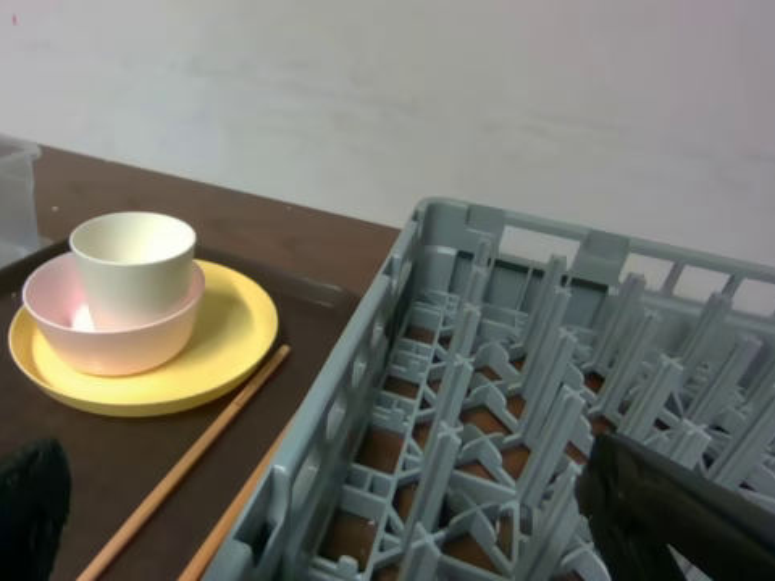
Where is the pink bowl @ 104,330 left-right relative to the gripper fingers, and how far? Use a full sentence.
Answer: Lining my fingers up with the pink bowl @ 104,330 takes a sideways move of 13.9 cm to the left.
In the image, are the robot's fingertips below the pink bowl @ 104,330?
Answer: Yes.
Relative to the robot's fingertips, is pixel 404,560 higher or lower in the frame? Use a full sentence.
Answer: In the frame, pixel 404,560 appears lower than the robot's fingertips.
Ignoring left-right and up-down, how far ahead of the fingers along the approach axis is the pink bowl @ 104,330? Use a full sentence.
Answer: The along-axis distance from the fingertips to the pink bowl @ 104,330 works out to 22.4 cm.
